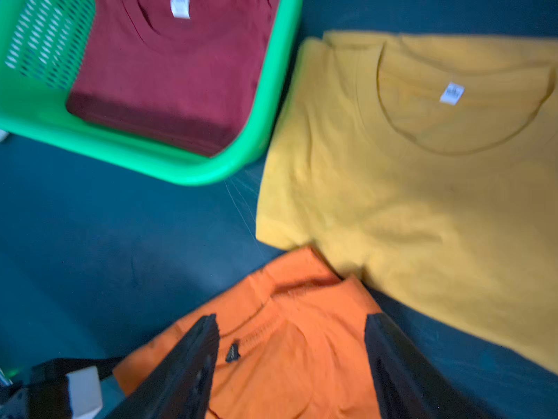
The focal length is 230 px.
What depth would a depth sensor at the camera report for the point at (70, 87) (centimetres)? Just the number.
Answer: 34.0
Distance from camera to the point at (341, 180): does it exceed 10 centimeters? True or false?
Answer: True.
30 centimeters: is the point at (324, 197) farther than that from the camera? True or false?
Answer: False.
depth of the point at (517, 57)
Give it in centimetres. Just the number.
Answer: 19.7
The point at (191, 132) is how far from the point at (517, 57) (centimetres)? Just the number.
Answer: 32.3
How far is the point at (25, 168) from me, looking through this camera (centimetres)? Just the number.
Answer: 38.8
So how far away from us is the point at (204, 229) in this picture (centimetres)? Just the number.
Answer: 28.2
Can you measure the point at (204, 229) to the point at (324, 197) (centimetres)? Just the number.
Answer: 14.7
